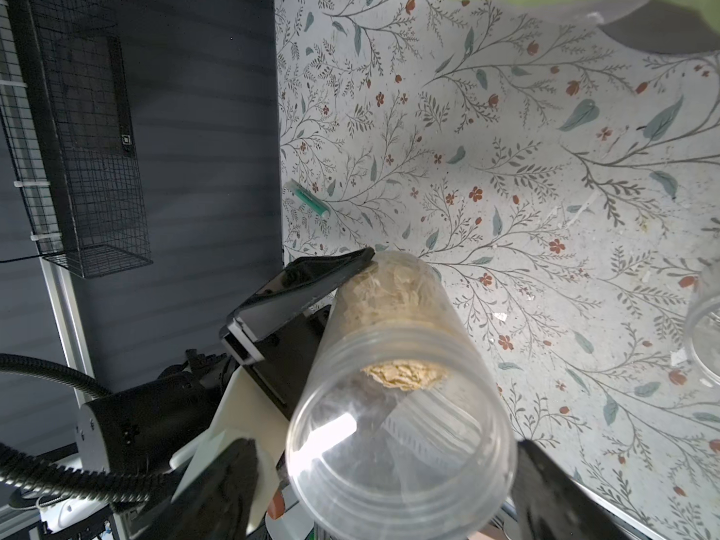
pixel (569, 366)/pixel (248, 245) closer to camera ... Pixel (569, 366)
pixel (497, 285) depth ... 37.5 centimeters
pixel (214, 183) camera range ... 68.0 centimeters
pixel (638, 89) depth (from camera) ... 25.0 centimeters
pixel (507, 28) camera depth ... 31.9 centimeters
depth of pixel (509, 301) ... 36.6 centimeters
